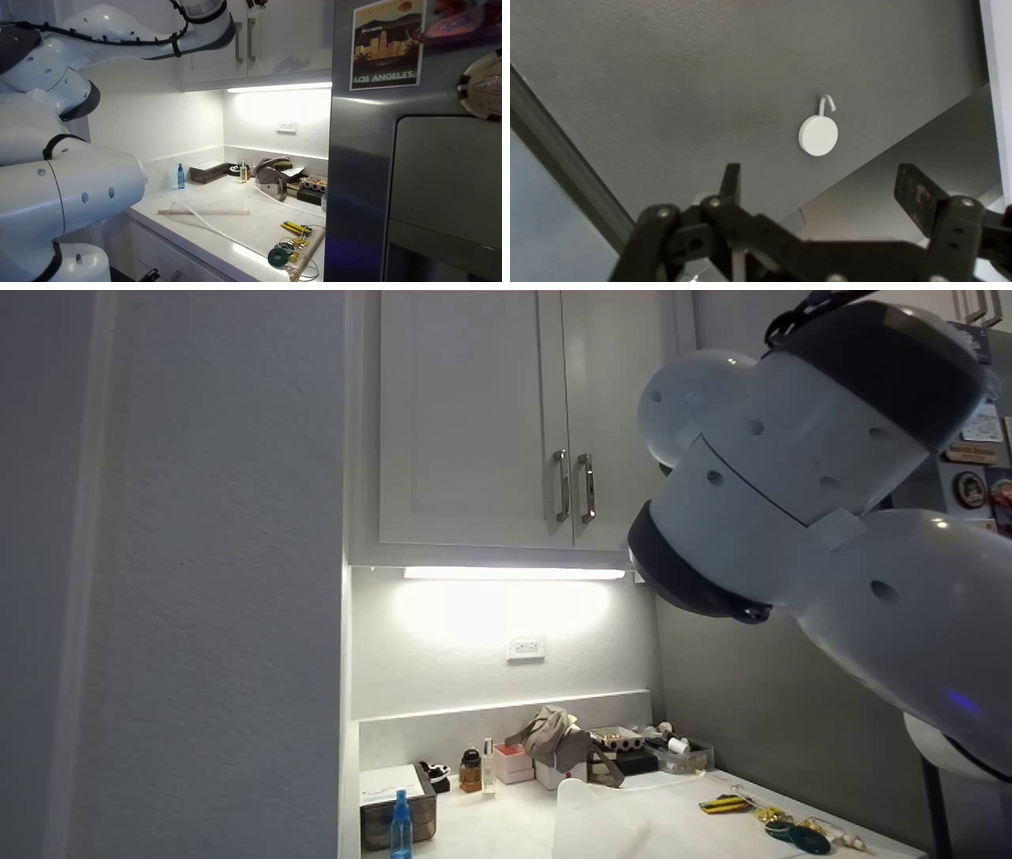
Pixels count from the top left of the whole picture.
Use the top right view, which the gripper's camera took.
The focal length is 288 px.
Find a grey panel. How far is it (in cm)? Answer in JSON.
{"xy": [686, 98], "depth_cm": 19.5}
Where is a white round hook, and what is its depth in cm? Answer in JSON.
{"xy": [818, 135], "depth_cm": 23.3}
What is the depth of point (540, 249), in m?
0.183
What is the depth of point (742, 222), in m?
0.096
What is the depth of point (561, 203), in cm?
18.1
